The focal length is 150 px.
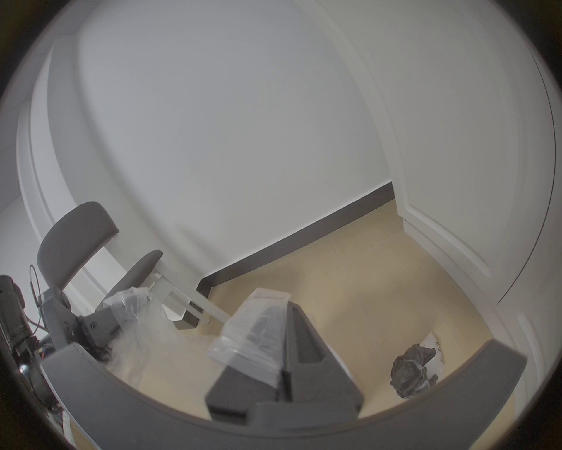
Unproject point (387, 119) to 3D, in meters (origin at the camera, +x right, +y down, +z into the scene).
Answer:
(0.237, -0.237, 0.252)

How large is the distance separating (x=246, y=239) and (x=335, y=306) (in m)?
0.486

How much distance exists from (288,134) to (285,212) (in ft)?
1.038

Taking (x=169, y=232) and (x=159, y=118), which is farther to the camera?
(x=169, y=232)

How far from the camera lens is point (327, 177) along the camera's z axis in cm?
58.4

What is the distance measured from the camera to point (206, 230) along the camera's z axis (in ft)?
2.278

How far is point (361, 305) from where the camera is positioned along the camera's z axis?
376 millimetres

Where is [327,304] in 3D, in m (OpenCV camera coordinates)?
(0.147, 0.253, 0.440)

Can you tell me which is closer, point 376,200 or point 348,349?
point 348,349

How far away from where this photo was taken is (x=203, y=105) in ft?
1.425

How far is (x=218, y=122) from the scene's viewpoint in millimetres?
471

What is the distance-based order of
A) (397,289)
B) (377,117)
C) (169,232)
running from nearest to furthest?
(377,117) < (397,289) < (169,232)

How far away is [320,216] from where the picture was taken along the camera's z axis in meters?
0.667

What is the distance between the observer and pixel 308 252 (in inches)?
27.29

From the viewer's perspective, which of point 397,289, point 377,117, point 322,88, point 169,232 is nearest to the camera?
point 377,117

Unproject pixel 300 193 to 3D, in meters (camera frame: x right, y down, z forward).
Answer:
(0.075, -0.132, 0.616)

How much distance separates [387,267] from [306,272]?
1.017 ft

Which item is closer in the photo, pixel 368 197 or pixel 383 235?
pixel 383 235

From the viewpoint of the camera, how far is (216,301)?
749mm

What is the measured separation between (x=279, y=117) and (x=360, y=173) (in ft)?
1.289

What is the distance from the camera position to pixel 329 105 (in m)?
0.448

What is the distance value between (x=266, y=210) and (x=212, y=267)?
1.595 ft

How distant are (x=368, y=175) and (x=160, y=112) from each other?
0.919 meters
